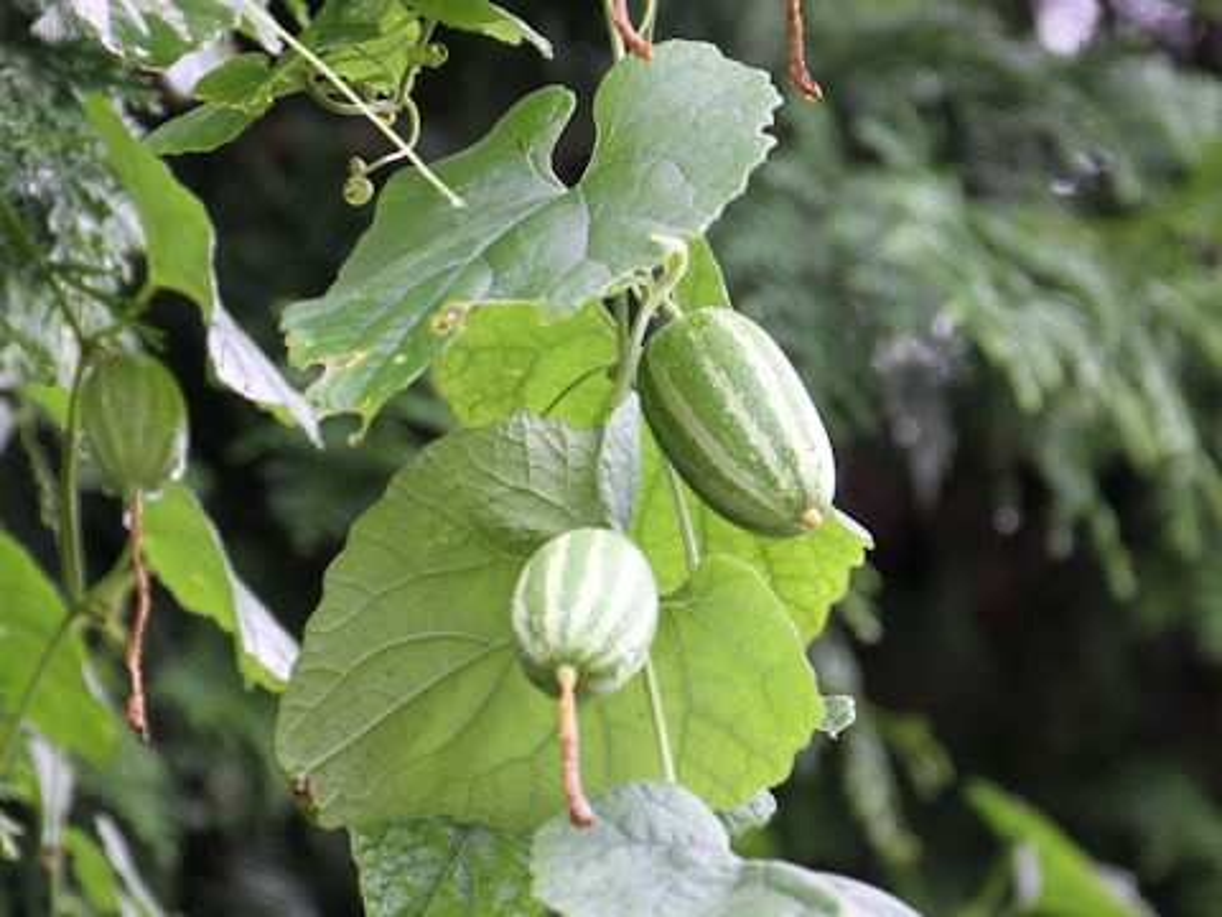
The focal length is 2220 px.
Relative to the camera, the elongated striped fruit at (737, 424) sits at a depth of 0.548 m.
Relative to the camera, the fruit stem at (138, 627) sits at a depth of 0.622 m.
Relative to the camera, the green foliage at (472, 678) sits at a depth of 0.589 m.
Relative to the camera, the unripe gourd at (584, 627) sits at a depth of 0.503 m.
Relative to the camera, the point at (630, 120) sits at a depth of 0.573 m.
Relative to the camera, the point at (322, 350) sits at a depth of 0.535 m.
